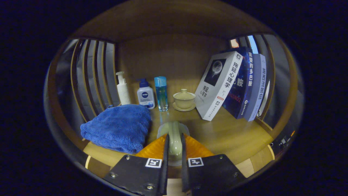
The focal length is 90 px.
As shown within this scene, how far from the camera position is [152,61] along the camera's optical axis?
328 millimetres

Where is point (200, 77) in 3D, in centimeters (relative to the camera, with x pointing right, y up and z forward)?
(11.1, 12.2, 36.6)

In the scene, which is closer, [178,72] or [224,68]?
[224,68]

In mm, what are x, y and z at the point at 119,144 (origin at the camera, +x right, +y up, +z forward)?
(-100, -87, 118)

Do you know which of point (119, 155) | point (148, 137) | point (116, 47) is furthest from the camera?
point (116, 47)

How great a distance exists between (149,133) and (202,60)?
14.62 inches

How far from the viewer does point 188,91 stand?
0.390 metres

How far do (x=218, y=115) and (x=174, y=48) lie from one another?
34.5cm

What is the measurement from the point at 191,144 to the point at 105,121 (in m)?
0.194

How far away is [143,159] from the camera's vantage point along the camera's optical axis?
0.201ft

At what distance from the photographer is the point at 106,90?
0.261m

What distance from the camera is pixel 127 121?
0.167m

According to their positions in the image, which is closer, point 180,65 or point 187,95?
point 187,95

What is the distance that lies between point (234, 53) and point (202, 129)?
259 millimetres

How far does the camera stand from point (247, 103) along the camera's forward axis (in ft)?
0.700

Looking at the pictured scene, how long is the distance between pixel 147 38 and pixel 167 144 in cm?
43.1

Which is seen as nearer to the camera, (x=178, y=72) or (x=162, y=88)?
(x=162, y=88)

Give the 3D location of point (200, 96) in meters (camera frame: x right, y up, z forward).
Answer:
(0.089, 0.022, 0.316)

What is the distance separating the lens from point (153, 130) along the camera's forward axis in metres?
0.220

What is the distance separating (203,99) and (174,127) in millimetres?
174

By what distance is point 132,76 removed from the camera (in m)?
0.347

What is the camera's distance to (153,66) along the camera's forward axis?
33.7cm

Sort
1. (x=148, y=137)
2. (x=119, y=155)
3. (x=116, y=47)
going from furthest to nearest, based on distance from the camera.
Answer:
(x=116, y=47), (x=148, y=137), (x=119, y=155)
